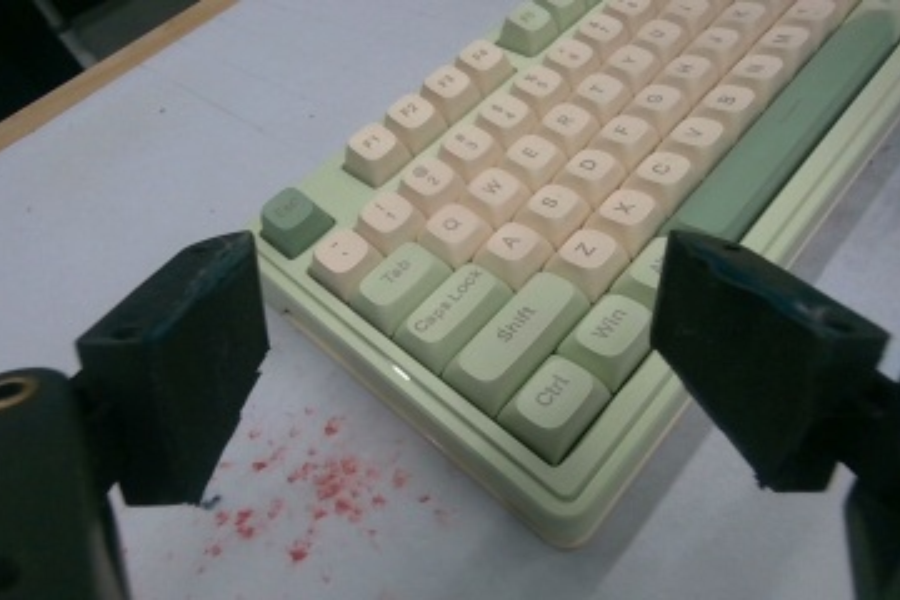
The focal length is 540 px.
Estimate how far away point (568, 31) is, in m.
0.214
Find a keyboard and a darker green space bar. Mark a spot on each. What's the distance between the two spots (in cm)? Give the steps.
Keyboard: at (633, 118), depth ≈ 17.5 cm
Darker green space bar: at (728, 201), depth ≈ 15.0 cm
Difference in the image plane ≈ 3.6 cm
Depth difference = 17.5 - 15.0 = 2.5 cm
Straight-line distance = √(difference in the image plane² + depth difference²) = √(3.6² + 2.5²) = 4.4 cm
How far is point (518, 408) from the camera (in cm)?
12.7
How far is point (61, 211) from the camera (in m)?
0.275
